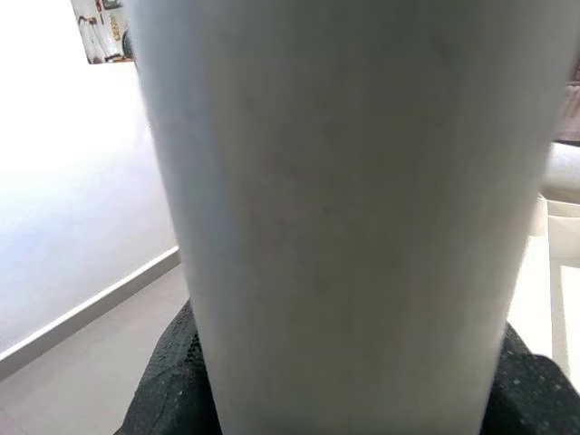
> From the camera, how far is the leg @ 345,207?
4.4 centimeters
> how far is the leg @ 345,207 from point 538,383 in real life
4.8 centimeters
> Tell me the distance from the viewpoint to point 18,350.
101.8 centimeters
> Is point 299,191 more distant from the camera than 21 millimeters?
Yes
